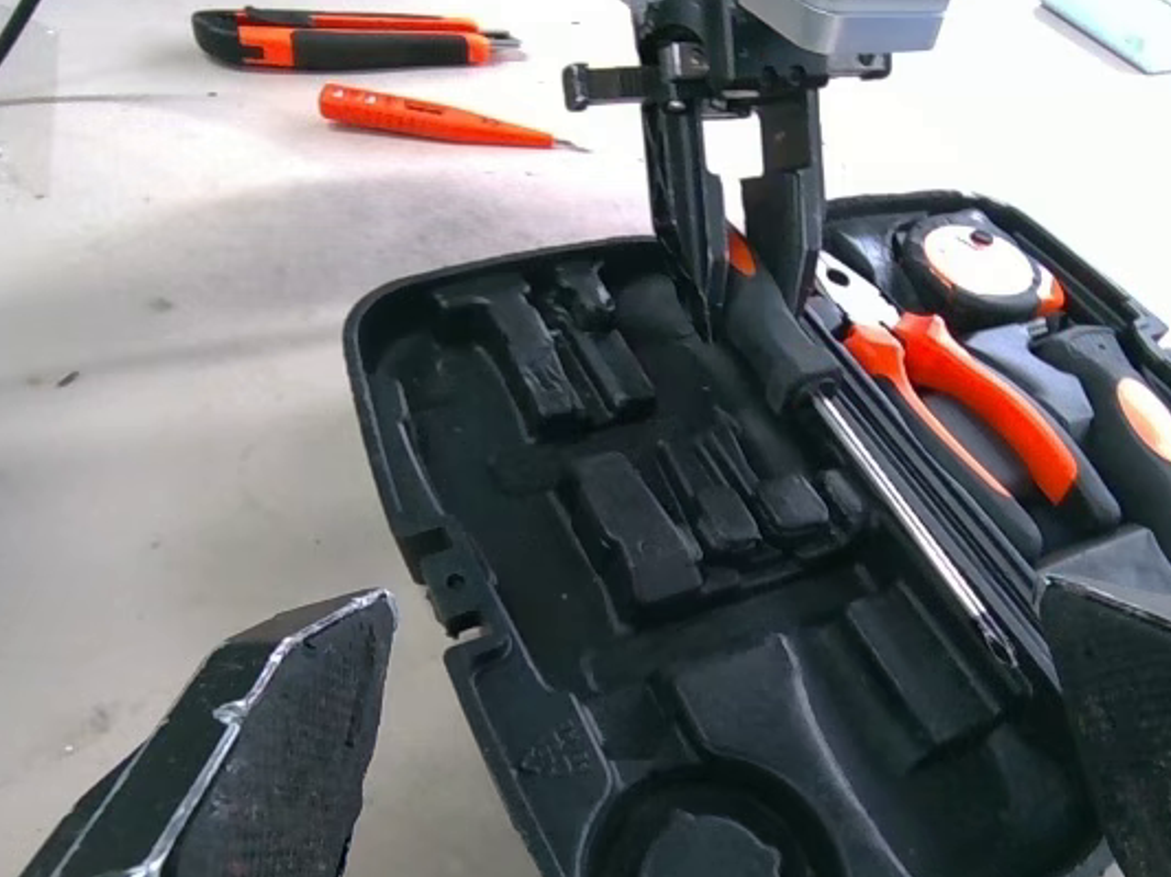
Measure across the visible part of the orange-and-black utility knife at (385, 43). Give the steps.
Physical size ≈ 15.3 cm
Endpoints: (193, 36), (518, 49)
Size in pixels = √((518 − 193)² + (49 − 36)²) = 325 px
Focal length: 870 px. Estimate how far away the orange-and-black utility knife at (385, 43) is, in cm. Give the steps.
Depth = focal length × physical size / size in pixels = 870 × 15.3 / 325 = 41.0 cm
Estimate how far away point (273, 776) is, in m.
0.070
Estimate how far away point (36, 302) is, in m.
0.292
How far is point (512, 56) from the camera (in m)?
0.442
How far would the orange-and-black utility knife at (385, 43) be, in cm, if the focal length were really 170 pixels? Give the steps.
Depth = focal length × physical size / size in pixels = 170 × 15.3 / 325 = 8.0 cm
